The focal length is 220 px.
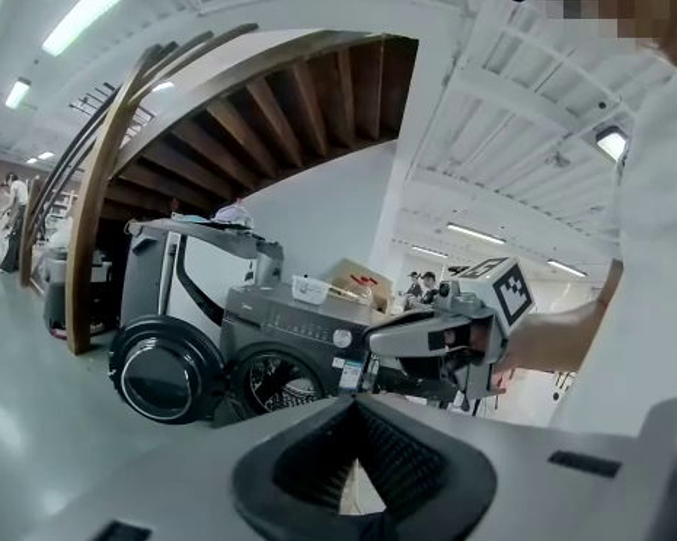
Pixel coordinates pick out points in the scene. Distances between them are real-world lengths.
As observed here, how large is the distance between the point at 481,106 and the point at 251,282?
2129 mm

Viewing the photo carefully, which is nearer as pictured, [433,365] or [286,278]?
[433,365]

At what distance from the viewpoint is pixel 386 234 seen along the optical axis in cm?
249.7

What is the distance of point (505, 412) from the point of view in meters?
1.958

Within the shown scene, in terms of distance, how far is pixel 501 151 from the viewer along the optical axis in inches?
66.47

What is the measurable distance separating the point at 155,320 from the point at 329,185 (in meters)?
1.882

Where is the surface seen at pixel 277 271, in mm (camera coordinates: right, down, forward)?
(-540, 5, 1910)

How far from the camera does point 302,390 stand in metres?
1.216

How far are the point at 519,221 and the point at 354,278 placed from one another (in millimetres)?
2870

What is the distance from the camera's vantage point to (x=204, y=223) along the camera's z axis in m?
1.062

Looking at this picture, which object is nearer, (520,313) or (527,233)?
(520,313)

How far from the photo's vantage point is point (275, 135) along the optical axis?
157.1 centimetres

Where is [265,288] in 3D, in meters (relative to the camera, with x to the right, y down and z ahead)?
(-0.330, 0.081, 0.972)

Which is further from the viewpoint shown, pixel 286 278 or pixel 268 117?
pixel 286 278

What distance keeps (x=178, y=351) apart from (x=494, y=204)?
3332 mm

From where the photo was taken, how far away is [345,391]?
2.483 ft

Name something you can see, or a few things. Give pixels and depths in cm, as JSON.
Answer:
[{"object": "drum", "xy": [275, 386], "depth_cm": 116.5}]

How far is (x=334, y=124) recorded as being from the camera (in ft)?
5.612
